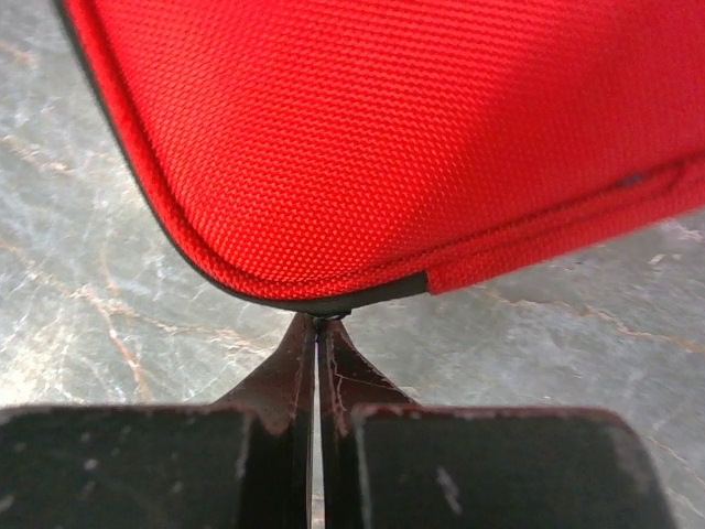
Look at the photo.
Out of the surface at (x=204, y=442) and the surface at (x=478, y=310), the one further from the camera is the surface at (x=478, y=310).
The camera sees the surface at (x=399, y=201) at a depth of twelve centimetres.
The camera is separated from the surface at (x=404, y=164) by twelve centimetres.
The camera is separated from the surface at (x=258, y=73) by eleven centimetres.
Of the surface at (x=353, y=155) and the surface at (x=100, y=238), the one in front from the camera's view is the surface at (x=353, y=155).
